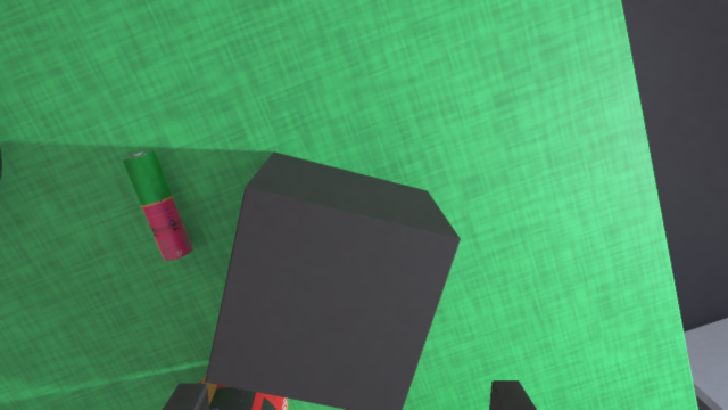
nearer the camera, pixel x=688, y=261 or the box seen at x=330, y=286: the box seen at x=330, y=286
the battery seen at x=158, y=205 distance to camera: 28.0 centimeters
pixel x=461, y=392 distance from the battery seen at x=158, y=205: 24.4 centimeters
